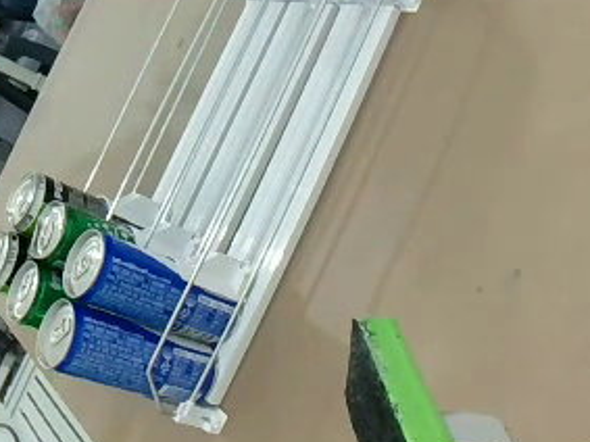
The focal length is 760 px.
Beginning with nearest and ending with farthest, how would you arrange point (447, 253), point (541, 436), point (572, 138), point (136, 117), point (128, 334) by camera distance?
point (541, 436) < point (572, 138) < point (447, 253) < point (128, 334) < point (136, 117)

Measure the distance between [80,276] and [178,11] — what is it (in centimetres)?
46.3

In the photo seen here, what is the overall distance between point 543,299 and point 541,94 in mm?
134

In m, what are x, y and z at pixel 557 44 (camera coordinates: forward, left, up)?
(0.471, -0.177, 0.112)

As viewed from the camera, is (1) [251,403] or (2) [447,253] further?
(1) [251,403]

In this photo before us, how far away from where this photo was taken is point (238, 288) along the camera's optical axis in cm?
59.1

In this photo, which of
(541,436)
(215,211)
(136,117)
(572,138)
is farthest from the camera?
(136,117)

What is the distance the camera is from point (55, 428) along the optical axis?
1.00 m

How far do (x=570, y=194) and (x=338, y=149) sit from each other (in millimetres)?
206

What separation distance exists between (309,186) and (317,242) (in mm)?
47

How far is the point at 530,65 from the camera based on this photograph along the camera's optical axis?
0.48m

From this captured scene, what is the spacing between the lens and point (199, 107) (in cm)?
74.0

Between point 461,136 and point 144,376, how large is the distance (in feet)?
0.93

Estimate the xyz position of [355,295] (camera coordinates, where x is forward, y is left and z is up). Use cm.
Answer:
(52.5, -4.3, -5.2)

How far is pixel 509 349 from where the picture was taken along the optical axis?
1.399 ft

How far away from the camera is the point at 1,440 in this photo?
41.41 inches

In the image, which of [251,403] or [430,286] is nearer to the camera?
[430,286]

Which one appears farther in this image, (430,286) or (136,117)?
(136,117)

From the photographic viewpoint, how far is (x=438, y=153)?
20.33 inches

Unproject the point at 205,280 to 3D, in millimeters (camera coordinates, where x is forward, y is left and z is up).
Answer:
(576, 68, -46)

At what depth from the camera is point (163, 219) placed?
27.88 inches

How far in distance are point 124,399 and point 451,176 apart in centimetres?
36.4

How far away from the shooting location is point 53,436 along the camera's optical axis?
39.35 inches
